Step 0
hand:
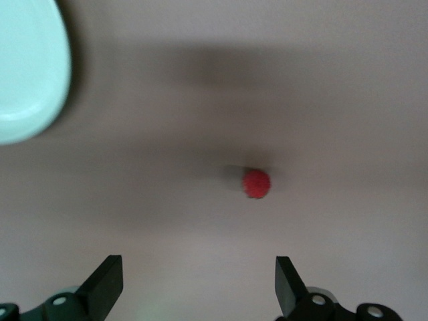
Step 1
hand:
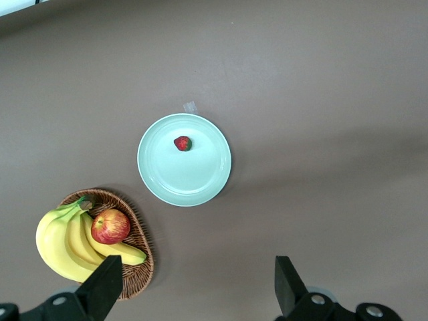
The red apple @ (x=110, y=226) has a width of 3.1 inches.
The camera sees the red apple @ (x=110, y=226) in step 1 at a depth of 20.9 inches.
